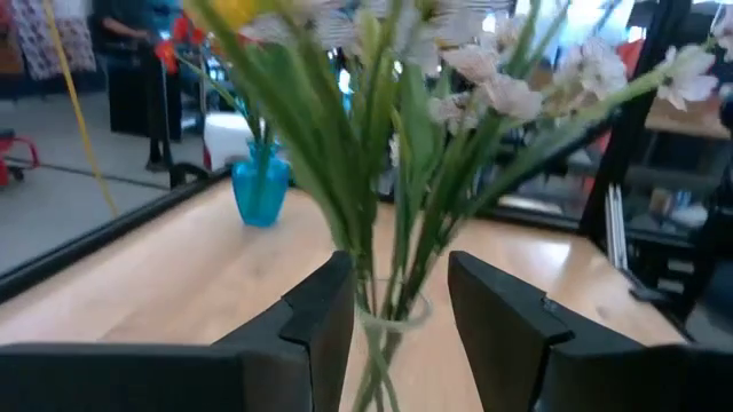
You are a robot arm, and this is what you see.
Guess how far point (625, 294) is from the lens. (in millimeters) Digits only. 528
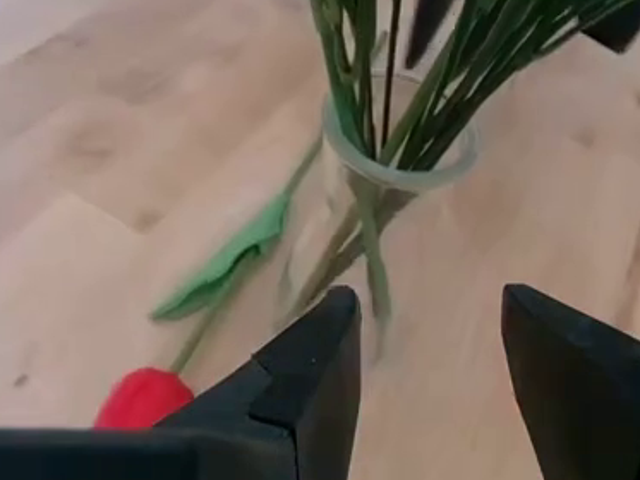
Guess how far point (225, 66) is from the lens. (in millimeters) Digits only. 366
